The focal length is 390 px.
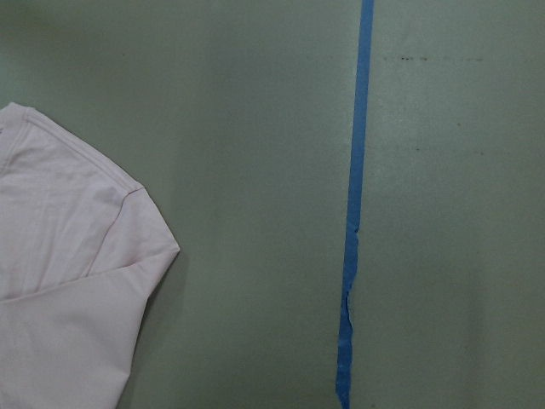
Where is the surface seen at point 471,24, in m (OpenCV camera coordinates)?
(0.165, -0.149, 0.327)

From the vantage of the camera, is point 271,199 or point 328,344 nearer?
point 328,344

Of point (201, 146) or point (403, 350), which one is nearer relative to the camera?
point (403, 350)

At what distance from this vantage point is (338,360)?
0.277 meters

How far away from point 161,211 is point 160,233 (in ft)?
0.060

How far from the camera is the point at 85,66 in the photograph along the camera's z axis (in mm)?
363

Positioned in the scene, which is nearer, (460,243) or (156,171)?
(460,243)

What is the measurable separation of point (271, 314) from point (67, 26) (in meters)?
0.330

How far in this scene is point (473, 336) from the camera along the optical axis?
10.66 inches

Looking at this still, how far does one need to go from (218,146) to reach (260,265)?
10.5 centimetres

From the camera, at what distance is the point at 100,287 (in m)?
0.306

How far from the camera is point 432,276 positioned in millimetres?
284

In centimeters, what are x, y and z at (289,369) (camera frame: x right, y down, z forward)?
(1.2, 11.8, 28.0)

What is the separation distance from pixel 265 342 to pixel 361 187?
0.137 m

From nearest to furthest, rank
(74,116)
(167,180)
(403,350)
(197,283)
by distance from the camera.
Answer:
1. (403,350)
2. (197,283)
3. (167,180)
4. (74,116)

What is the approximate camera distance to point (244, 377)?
0.926 feet

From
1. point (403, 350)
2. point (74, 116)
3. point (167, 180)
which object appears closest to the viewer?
point (403, 350)

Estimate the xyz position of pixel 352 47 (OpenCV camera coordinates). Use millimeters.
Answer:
(67, -133, 335)

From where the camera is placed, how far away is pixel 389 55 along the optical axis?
329mm

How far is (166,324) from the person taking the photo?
29.9 cm

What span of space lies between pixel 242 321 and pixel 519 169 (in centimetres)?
23.6

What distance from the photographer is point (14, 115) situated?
0.356 metres

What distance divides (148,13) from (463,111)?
0.962 feet
